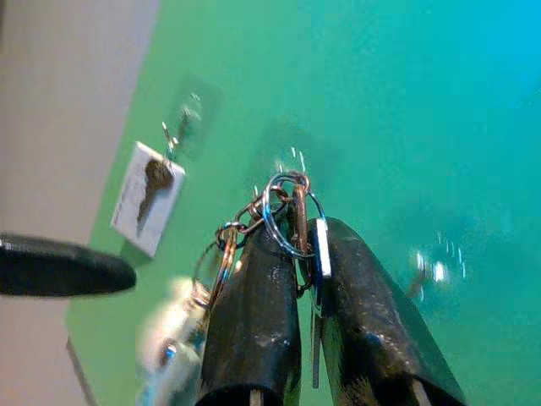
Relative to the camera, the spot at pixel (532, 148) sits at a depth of 13.4 cm.
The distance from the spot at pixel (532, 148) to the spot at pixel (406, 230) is 5.9 cm.
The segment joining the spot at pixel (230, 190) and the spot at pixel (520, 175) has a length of 16.3 cm.
